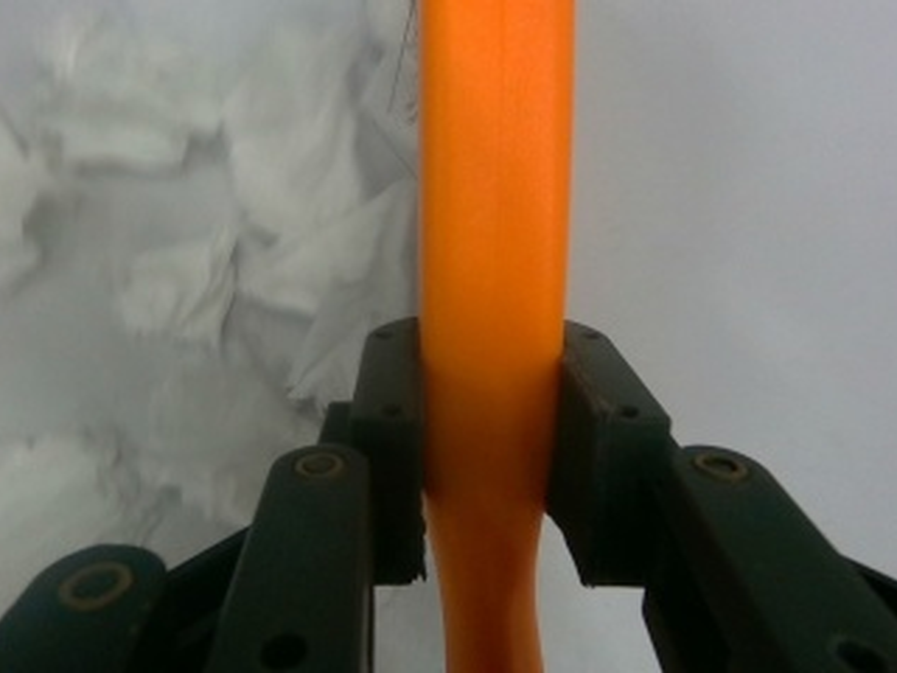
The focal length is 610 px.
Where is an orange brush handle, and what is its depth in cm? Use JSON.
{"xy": [497, 43], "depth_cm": 8.1}
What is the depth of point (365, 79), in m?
0.176
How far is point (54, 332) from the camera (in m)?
0.173
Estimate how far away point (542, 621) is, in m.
0.176
